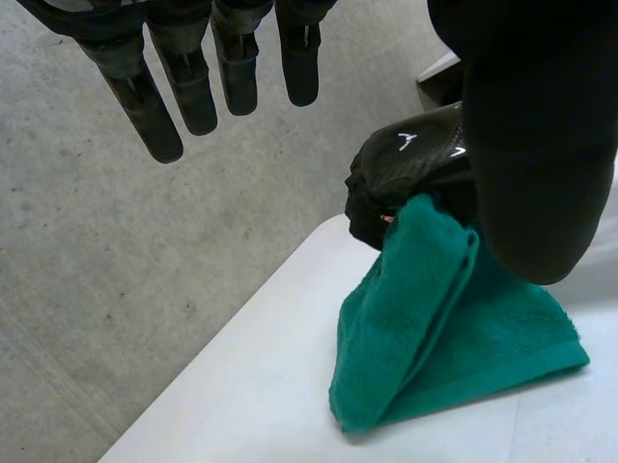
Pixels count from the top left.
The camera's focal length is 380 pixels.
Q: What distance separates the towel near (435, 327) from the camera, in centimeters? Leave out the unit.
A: 28.5
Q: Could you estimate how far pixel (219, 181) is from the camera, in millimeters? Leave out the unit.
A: 800
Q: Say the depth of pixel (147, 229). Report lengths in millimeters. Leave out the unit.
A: 667
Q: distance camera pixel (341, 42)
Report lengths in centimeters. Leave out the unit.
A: 126.8
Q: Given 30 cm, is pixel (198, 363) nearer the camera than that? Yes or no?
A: no
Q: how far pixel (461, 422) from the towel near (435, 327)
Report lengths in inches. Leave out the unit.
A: 3.1
